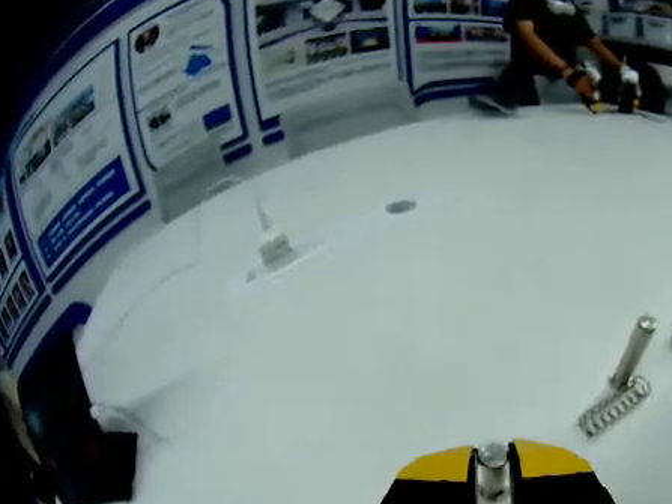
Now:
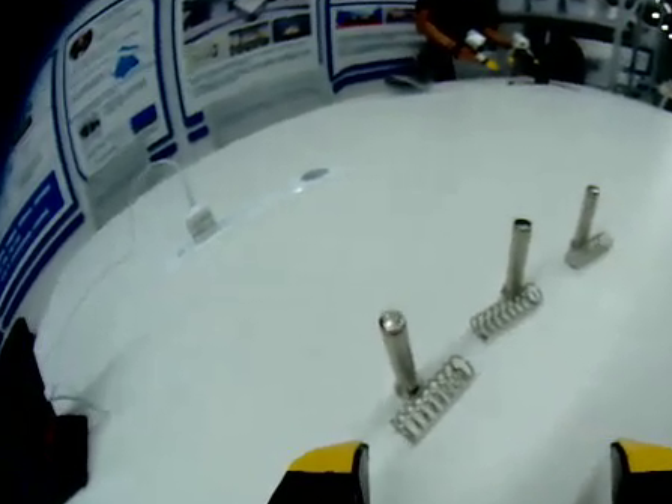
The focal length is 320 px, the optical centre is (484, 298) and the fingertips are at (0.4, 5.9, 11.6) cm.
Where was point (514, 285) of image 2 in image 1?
[624, 375]
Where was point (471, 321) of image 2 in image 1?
[579, 417]
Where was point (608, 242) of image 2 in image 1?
out of view
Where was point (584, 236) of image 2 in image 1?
out of view
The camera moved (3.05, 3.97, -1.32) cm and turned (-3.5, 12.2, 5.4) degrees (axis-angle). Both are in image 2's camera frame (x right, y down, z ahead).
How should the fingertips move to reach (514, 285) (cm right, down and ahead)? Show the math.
Same point in image 1: (624, 375)
Lens distortion: too large to triangulate
Estimated depth: about 21.5 cm
Right of the camera = (x - centre x) * depth / focal length = (514 - 484) * 21.5 / 320 = 2.0 cm
Down from the camera = (y - centre y) * depth / focal length = (285 - 298) * 21.5 / 320 = -0.9 cm
Offset = (right, down, depth) - fingertips = (2.0, -0.9, 21.5) - (0.4, 5.9, 11.6) = (1.6, -6.8, 9.9) cm
If I closed now, would that point be between the fingertips? no
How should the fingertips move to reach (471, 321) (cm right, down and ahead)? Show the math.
Same point in image 1: (579, 417)
Lens distortion: too large to triangulate
Estimated depth: about 20.1 cm
Right of the camera = (x - centre x) * depth / focal length = (471 - 484) * 20.1 / 320 = -0.8 cm
Down from the camera = (y - centre y) * depth / focal length = (321 - 298) * 20.1 / 320 = 1.4 cm
Offset = (right, down, depth) - fingertips = (-0.8, 1.4, 20.1) - (0.4, 5.9, 11.6) = (-1.2, -4.5, 8.5) cm
If I closed now, would that point be between the fingertips? no
